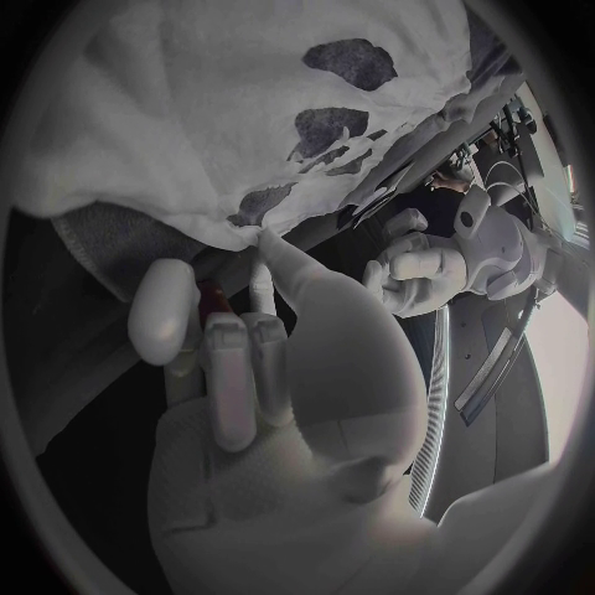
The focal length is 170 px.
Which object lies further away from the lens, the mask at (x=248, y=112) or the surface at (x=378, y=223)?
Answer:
surface at (x=378, y=223)
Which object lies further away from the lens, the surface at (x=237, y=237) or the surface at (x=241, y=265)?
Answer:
surface at (x=241, y=265)
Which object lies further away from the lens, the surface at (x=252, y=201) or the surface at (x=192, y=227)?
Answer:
surface at (x=252, y=201)
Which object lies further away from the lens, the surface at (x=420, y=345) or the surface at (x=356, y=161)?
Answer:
surface at (x=420, y=345)
